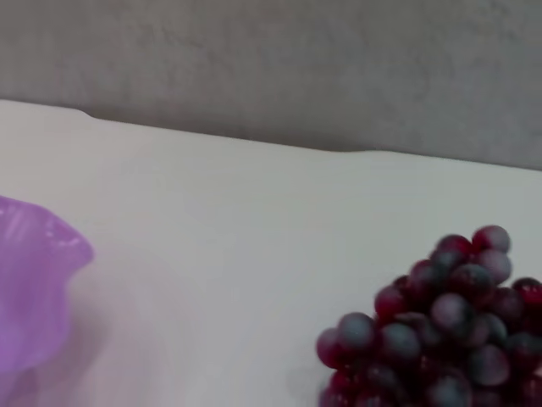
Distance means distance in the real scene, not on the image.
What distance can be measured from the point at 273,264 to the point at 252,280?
0.025 m

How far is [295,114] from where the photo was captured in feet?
1.934

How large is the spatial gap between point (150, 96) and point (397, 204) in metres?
0.362

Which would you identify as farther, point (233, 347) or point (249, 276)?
point (249, 276)

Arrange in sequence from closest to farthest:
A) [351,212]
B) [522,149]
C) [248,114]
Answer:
1. [351,212]
2. [522,149]
3. [248,114]

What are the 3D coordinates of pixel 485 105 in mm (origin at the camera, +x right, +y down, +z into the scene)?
(206, -98, 510)

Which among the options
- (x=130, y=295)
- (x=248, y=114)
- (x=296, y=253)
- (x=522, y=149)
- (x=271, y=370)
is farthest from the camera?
(x=248, y=114)

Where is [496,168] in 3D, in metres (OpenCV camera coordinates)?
(0.222, -0.037, 0.521)

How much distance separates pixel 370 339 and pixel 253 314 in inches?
4.10

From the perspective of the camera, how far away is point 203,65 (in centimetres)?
60.6

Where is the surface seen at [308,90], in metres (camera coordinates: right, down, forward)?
(0.036, -0.127, 0.571)

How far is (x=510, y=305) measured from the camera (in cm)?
24.3

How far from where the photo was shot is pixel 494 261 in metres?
0.247

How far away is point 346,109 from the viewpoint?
56.4 cm

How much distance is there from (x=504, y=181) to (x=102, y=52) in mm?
494

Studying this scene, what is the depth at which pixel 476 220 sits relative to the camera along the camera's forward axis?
0.428 m

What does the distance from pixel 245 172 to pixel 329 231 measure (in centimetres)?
14.1

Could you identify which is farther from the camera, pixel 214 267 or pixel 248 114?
pixel 248 114

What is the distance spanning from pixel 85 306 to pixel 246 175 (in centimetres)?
22.9

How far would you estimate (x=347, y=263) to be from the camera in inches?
14.37

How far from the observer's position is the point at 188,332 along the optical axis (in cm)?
29.3

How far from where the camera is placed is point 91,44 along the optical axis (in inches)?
25.68
